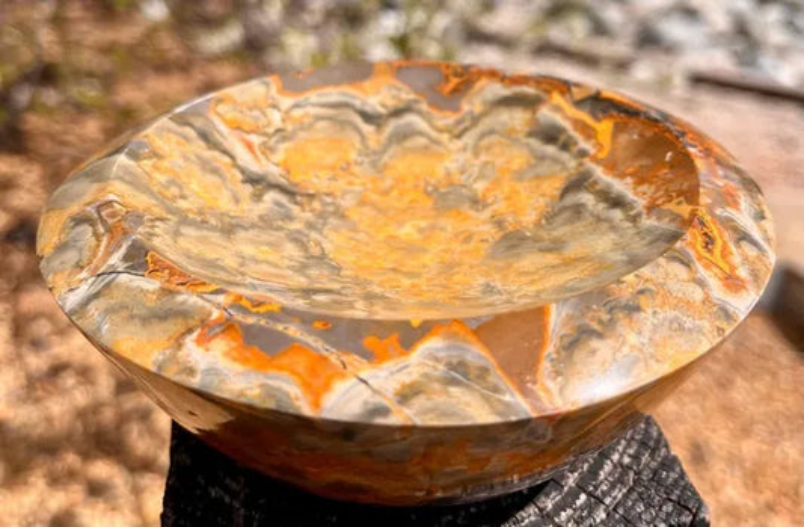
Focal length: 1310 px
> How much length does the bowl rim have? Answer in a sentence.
My estimate is 5 inches.
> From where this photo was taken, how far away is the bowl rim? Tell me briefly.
About 9 inches from the camera.
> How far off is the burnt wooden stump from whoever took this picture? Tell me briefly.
10 inches, roughly.
